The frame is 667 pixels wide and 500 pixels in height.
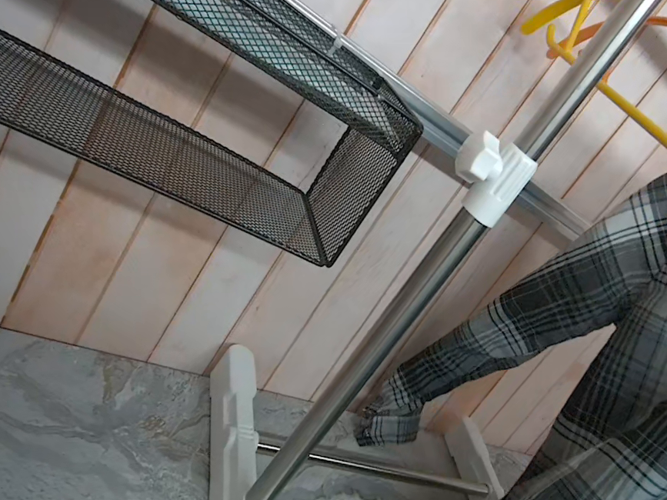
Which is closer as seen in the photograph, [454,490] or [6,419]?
[6,419]

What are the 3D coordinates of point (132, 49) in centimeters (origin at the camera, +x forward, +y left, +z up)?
(44.5, 15.6, 15.2)

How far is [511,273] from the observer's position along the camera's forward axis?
65.4 cm

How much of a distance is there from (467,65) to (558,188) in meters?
0.203

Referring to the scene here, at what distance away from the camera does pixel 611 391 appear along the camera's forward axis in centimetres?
45.6

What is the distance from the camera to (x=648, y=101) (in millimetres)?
550

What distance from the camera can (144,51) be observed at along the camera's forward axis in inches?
17.58

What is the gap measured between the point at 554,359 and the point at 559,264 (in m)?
0.304

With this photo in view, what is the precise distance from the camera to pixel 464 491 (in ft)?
2.225

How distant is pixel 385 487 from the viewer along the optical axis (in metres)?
0.634

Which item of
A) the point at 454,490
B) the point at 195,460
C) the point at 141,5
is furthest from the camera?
the point at 454,490

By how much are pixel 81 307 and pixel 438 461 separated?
0.478 metres

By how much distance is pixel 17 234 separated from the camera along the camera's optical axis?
0.508 m

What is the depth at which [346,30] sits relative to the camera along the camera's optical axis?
0.460 m

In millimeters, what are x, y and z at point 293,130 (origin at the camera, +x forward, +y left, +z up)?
(502, 34, 107)

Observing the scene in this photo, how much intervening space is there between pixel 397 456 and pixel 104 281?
1.314 ft

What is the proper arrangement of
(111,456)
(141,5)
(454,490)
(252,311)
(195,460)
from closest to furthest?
(141,5), (111,456), (195,460), (252,311), (454,490)

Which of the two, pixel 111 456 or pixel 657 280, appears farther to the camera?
pixel 111 456

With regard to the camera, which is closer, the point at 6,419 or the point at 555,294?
the point at 6,419

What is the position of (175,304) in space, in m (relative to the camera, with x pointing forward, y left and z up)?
(0.577, 0.157, -0.052)

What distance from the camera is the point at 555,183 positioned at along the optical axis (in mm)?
591

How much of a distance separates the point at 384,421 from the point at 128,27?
489 millimetres

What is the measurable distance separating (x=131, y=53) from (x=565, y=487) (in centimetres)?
49.0
